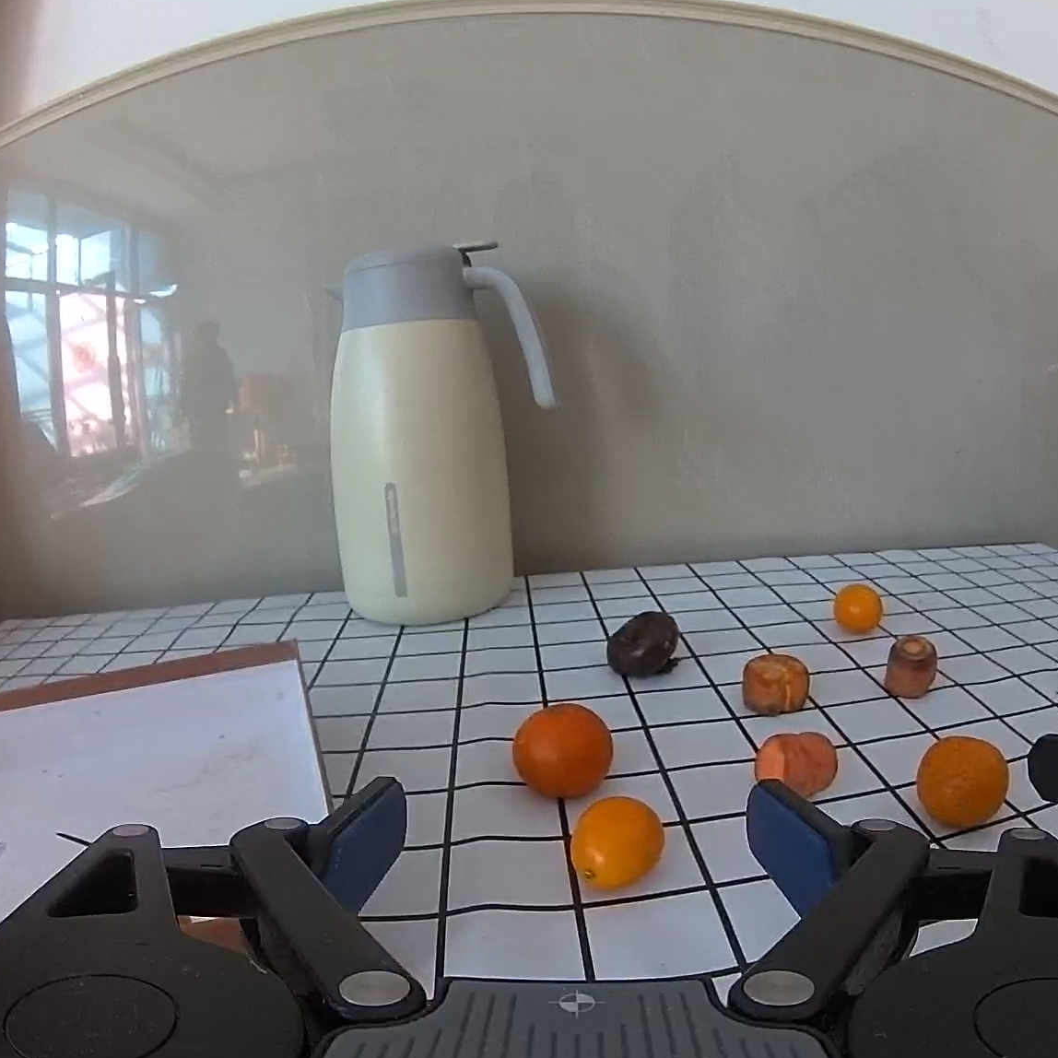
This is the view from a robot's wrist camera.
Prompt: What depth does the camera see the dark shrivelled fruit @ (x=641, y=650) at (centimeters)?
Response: Close to 38.4cm.

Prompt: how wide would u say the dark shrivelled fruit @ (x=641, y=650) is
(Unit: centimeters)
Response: Roughly 4.0cm.

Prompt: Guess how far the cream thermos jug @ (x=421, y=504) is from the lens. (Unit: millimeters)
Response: Estimated at 456mm.

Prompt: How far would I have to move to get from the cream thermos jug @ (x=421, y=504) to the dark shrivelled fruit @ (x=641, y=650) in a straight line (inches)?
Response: Straight line: 7.3in.

